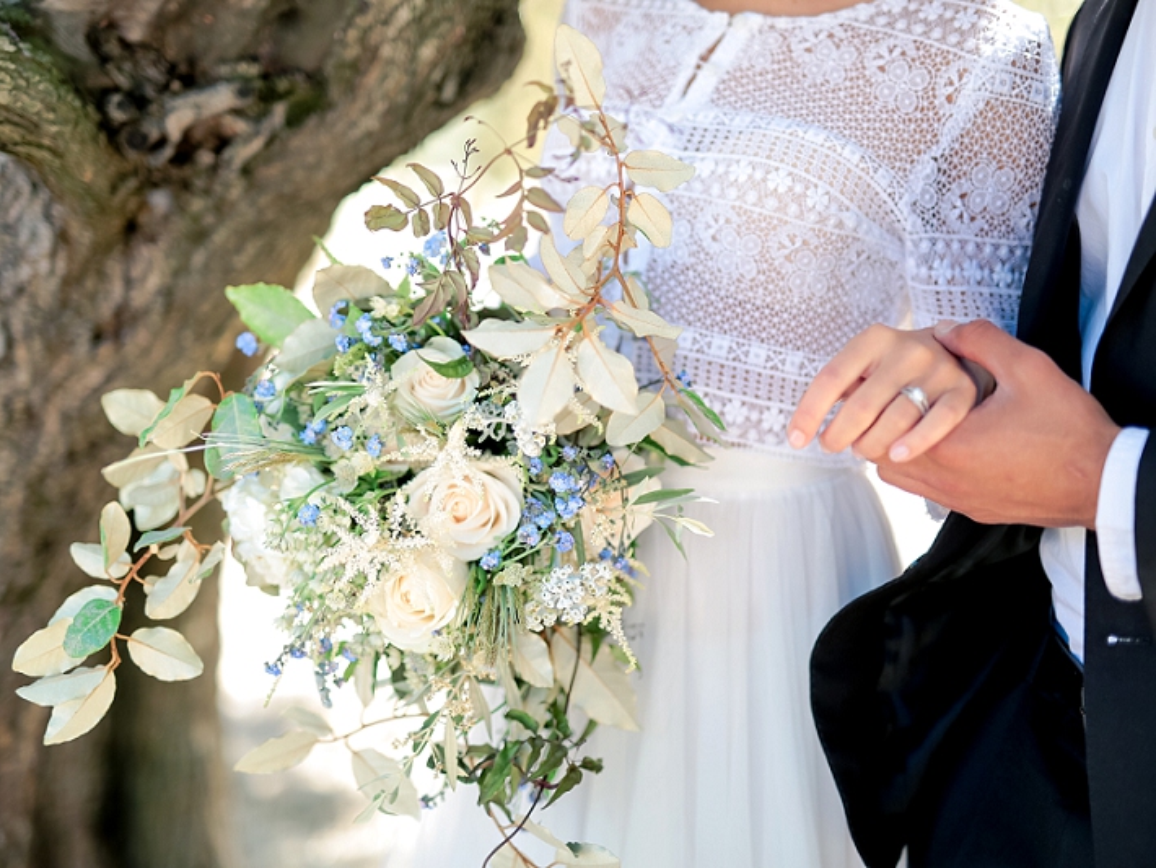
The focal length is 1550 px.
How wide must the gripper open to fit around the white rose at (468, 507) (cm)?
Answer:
Maybe 6.5 centimeters.
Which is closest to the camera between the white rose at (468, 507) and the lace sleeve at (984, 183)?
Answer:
The nearer one is the white rose.
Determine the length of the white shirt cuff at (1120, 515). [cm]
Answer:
Maybe 9.5 centimeters.
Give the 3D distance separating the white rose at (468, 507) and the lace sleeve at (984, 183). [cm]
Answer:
Best guess: 43.7 centimeters.
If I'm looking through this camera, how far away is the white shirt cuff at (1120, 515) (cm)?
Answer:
It's roughly 86.6 centimeters from the lens.
